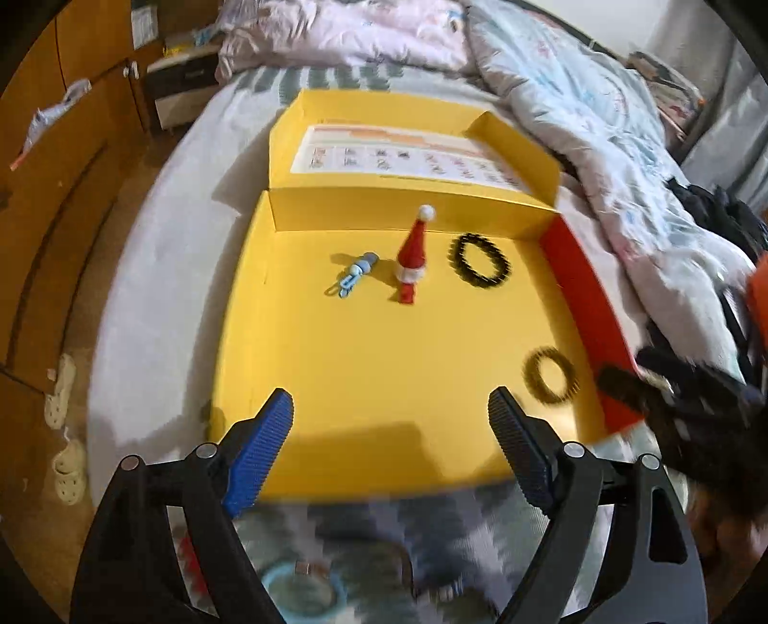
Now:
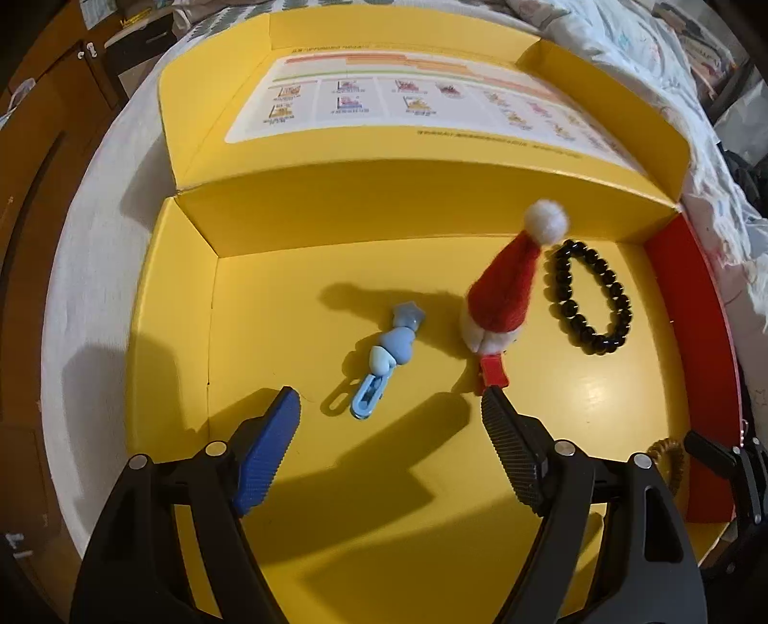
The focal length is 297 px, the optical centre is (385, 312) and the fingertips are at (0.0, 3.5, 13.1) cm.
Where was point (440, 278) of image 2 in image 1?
[387, 251]
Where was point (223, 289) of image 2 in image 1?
[276, 248]
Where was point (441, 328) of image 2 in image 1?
[385, 273]
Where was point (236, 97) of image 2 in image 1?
[290, 146]
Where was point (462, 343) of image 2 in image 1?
[395, 278]
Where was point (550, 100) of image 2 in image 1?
[473, 155]
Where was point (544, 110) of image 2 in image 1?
[462, 162]
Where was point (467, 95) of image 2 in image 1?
[413, 157]
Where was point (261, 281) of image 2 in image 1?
[296, 245]
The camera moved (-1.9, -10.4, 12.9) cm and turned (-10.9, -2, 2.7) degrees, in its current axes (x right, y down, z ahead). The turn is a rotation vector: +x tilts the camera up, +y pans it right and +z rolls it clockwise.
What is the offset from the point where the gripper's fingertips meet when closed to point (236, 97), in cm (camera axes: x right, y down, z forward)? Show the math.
Match in image 1: (290, 146)
Lens distortion: too large to triangulate
Depth by eye: about 13.7 cm
Right of the camera: about -9.7 cm
Down from the camera: about -14.0 cm
Offset = (right, down, depth) - fingertips = (-9.7, -14.0, 13.7) - (0.0, 3.5, 13.1) = (-9.7, -17.5, 0.6) cm
Between the fingers? no
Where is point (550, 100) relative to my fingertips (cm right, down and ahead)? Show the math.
Match in image 1: (473, 155)
Lens distortion: too large to triangulate
Depth by eye: about 17.6 cm
Right of the camera: about 14.2 cm
Down from the camera: about -18.2 cm
Offset = (right, down, depth) - fingertips = (14.2, -18.2, 17.6) - (0.0, 3.5, 13.1) = (14.2, -21.7, 4.5) cm
Between the fingers? no
